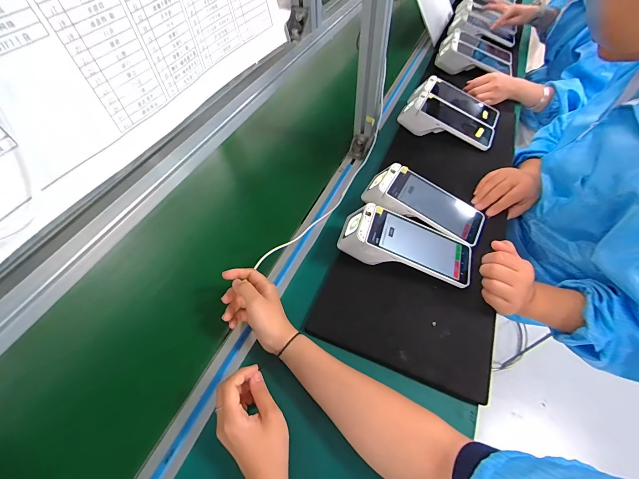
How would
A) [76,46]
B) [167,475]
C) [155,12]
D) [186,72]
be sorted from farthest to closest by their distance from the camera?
[167,475], [186,72], [155,12], [76,46]

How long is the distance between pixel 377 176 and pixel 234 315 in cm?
34.2

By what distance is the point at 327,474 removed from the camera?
0.345 m

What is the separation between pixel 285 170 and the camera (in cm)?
82.5

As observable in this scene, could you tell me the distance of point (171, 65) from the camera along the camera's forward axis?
210 mm

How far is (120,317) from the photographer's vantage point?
0.588m

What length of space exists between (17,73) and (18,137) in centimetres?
3.0

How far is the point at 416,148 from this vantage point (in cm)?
65.3

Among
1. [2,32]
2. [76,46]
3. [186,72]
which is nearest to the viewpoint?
[2,32]

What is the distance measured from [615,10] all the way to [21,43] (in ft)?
2.054

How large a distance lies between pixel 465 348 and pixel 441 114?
19.83 inches

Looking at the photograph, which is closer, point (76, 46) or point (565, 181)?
point (76, 46)

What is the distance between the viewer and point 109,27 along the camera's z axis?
0.168 meters

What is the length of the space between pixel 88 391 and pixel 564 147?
0.947 m

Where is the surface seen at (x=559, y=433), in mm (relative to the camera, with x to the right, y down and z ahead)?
(757, 612, 964)

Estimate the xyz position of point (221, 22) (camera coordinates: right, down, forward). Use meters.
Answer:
(-0.078, -0.173, 0.242)

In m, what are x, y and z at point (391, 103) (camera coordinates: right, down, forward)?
(0.189, -0.355, 0.796)

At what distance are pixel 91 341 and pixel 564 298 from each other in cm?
77.6

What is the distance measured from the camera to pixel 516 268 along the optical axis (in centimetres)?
41.0

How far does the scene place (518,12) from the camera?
89.7 centimetres

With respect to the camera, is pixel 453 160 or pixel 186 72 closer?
pixel 186 72

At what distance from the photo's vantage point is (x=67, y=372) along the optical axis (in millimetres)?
523

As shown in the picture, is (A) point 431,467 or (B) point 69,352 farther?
(B) point 69,352
